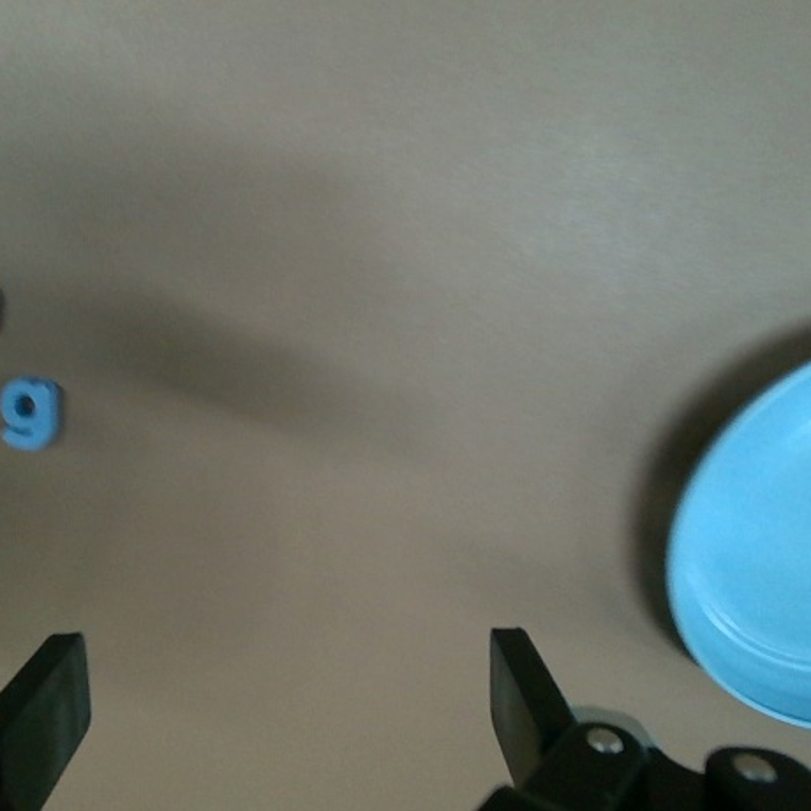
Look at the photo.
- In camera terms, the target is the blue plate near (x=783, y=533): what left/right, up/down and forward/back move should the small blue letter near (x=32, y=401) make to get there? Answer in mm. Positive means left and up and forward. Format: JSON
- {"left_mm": -350, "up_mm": -61, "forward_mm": -5}
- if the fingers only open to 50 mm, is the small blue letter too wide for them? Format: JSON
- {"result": false}
